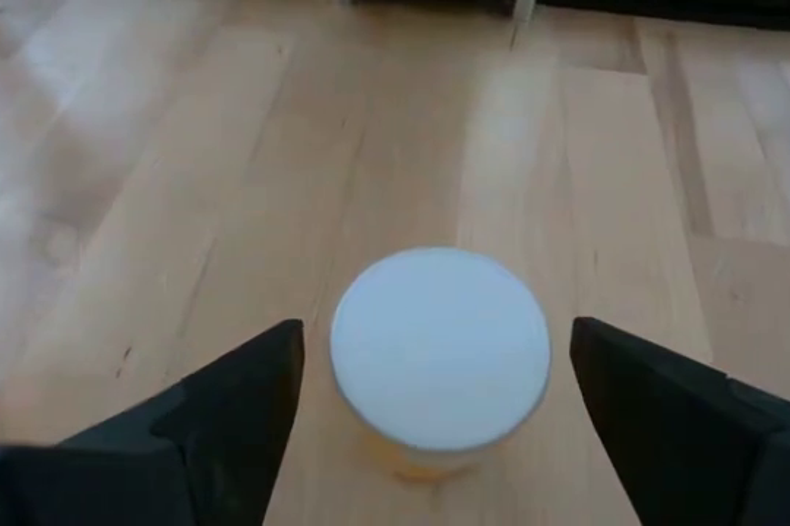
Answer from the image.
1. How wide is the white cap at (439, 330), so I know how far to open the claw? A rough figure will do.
4cm
